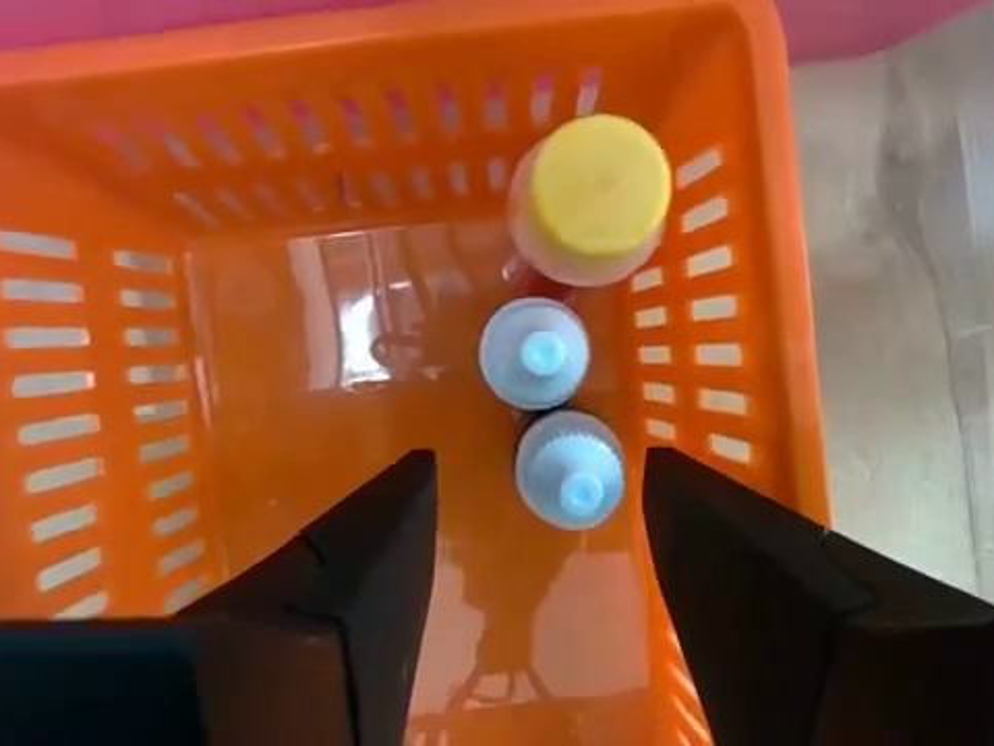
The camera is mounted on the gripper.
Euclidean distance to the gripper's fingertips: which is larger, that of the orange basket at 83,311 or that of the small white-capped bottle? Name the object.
The orange basket
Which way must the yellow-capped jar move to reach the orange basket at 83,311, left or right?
Left
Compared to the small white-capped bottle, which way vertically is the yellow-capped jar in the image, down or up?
Up
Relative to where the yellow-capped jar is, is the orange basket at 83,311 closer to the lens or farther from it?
Farther
